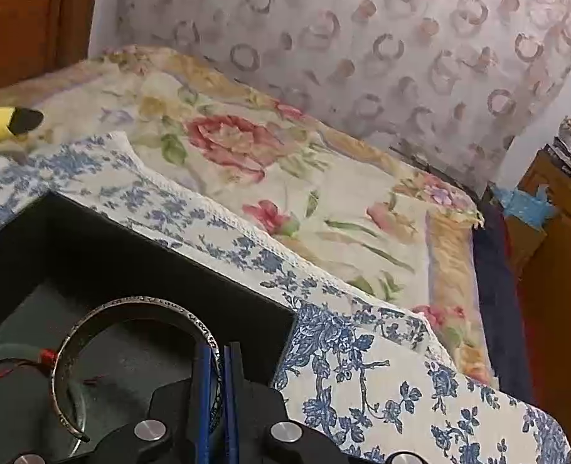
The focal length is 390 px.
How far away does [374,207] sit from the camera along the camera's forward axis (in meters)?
0.98

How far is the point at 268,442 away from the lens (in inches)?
2.95

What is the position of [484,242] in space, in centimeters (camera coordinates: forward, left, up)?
(106.6, -60.8, -2.0)

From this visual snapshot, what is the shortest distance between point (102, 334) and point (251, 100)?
1.13 meters

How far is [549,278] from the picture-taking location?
4.493ft

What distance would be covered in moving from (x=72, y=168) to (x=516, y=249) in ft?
5.58

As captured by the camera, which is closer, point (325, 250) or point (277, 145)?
point (325, 250)

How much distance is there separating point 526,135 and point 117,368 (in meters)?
2.16

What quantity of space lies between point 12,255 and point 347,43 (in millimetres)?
1867

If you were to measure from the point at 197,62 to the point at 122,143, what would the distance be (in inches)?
25.36

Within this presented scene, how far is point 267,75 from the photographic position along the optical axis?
1871mm

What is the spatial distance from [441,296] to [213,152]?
615 mm

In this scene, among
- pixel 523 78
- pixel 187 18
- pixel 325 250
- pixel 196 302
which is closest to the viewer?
pixel 196 302

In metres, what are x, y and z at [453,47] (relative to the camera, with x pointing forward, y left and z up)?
(1.592, -0.844, 0.884)

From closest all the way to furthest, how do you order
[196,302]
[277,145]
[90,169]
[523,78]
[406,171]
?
[196,302]
[90,169]
[277,145]
[406,171]
[523,78]

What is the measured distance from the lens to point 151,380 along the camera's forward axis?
163mm

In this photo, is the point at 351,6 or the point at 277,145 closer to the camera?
the point at 277,145

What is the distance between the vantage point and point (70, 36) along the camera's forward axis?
1115 mm

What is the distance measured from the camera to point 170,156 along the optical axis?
80.7 centimetres

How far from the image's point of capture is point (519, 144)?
69.26 inches

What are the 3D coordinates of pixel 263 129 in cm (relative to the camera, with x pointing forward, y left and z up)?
(108.1, 5.6, 29.2)

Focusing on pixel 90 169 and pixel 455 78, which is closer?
pixel 90 169

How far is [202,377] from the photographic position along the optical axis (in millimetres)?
96
